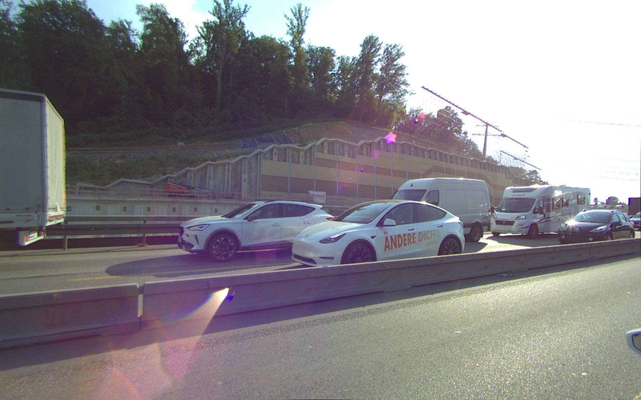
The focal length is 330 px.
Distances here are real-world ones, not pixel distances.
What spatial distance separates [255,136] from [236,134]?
836 cm

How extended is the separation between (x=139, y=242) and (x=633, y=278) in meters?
13.1

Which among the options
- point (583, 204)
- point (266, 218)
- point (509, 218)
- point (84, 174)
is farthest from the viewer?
point (84, 174)

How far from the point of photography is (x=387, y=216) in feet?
24.0

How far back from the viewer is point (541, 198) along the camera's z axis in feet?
56.3

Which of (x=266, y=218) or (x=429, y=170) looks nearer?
(x=266, y=218)

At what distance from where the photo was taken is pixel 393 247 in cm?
727

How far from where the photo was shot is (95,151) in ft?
187

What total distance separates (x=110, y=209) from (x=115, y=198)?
132cm

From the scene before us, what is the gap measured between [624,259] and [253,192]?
40.3 meters

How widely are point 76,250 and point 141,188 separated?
37574 mm

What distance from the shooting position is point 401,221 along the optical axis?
7176 millimetres

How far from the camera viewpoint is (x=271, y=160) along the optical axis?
5228cm

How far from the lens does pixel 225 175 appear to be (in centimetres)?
4799

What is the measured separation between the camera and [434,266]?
647 centimetres

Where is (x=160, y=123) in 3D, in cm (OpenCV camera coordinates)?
(-3319, -1545, 6698)

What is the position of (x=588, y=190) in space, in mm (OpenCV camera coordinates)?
(15904, -666, 19664)

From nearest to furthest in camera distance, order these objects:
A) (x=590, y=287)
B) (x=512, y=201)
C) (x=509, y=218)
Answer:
(x=590, y=287)
(x=509, y=218)
(x=512, y=201)

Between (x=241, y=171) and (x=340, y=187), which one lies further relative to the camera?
(x=340, y=187)

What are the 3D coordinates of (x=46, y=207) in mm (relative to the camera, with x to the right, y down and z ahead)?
(-5978, 98, 7111)

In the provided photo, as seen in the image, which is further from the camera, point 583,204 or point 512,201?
point 583,204

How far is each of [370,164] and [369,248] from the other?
196ft

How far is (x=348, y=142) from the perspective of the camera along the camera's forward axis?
6269 cm
